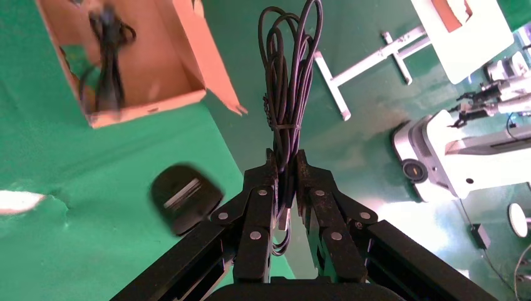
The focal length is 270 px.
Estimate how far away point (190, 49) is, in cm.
47.7
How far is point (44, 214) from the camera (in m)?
0.36
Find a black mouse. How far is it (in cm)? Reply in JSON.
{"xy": [186, 197], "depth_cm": 45.3}
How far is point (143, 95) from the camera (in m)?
0.45
